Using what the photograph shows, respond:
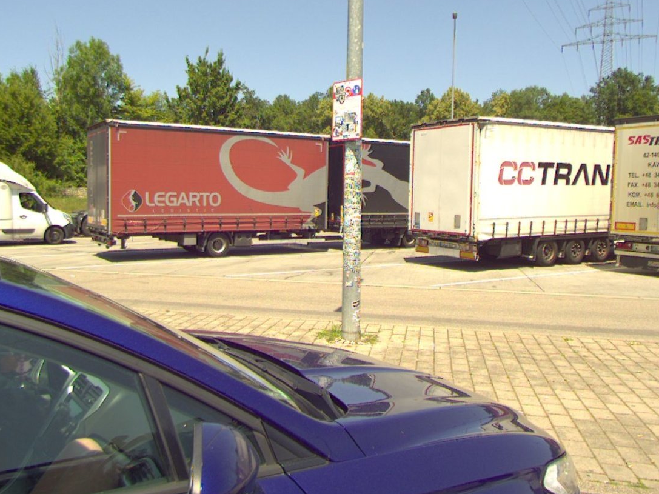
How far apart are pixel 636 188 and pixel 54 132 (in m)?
39.5

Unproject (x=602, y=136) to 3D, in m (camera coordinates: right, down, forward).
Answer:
(8.40, -3.34, 19.34)

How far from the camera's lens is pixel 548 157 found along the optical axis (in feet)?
58.8

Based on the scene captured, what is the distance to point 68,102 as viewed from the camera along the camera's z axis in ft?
128

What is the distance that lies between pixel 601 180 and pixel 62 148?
33.9 metres

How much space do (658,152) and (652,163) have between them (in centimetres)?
29

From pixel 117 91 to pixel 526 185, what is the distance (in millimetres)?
30977

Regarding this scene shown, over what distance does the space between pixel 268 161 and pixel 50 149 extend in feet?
74.9

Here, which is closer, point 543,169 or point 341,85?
point 341,85

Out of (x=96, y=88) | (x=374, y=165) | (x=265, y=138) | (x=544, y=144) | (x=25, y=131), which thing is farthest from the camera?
(x=96, y=88)

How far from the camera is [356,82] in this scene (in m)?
6.46

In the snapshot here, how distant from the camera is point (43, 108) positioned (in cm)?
3559

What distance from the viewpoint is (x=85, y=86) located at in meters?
39.6

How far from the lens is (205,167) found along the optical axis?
60.5 ft

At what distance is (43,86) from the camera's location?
43.2 metres

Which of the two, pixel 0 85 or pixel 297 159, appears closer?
pixel 297 159

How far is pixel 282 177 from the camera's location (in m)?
20.1

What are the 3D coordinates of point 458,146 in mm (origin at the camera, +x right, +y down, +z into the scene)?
(3441, -2618, 16425)

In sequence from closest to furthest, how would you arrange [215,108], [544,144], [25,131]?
1. [544,144]
2. [25,131]
3. [215,108]

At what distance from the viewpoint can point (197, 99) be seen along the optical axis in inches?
1669

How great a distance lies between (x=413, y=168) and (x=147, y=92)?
1239 inches

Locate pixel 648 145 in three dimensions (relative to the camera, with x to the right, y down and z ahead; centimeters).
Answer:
(818, -253, 1621)

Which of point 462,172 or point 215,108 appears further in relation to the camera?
point 215,108
